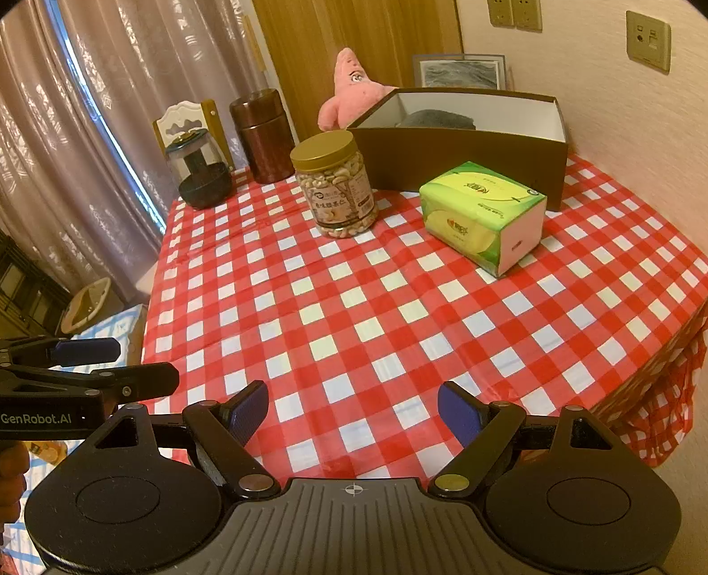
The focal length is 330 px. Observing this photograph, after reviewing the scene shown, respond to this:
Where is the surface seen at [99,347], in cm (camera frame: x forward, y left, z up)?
(19.1, 18.7, -4.1)

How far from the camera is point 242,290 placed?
463mm

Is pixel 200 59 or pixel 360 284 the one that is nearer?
pixel 360 284

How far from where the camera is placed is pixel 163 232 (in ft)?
5.438

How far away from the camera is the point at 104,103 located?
1.078m

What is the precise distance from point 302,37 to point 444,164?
1.621 feet

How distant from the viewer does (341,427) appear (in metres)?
0.295

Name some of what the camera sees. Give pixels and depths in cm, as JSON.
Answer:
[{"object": "brown canister", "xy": [263, 136], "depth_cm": 61.5}, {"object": "red checked tablecloth", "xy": [377, 319], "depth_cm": 37.8}, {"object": "green tissue pack", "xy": [482, 216], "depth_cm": 33.6}, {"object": "brown open box", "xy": [466, 149], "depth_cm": 43.3}, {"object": "pink star plush", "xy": [352, 98], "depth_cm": 63.3}, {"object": "dark lidded dispenser", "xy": [200, 171], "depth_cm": 64.2}]

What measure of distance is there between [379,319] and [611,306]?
281 mm

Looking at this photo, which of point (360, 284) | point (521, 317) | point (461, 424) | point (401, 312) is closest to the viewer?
point (461, 424)

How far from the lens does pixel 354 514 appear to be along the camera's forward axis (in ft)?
0.156

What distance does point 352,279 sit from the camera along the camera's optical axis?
0.432 meters

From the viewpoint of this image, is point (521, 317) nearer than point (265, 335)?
Yes

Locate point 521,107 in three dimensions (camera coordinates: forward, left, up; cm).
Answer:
(53.1, -32.9, 36.1)

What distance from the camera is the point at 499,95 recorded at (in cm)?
53.7

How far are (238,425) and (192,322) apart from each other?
0.395 meters

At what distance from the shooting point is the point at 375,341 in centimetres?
35.8

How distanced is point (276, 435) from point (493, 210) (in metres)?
0.323
